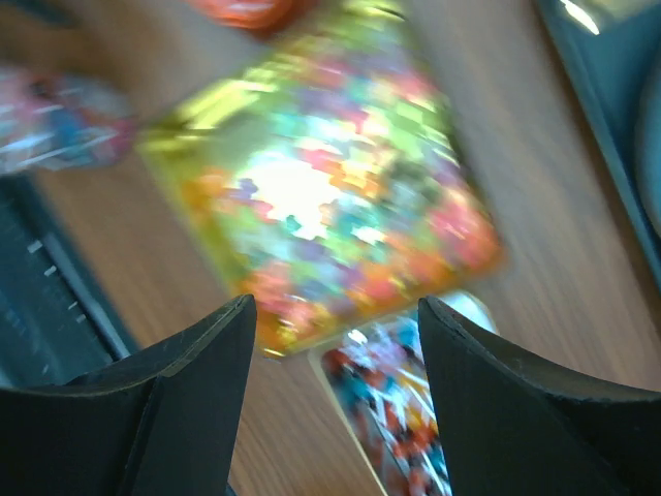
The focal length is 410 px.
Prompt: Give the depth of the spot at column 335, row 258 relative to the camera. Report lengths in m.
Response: 0.284 metres

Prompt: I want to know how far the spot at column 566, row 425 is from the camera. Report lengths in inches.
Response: 2.1 inches

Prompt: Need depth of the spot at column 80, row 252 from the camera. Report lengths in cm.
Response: 33.7 centimetres

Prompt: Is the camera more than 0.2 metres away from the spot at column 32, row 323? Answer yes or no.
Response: yes

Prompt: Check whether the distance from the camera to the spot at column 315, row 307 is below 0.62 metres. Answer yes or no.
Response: yes

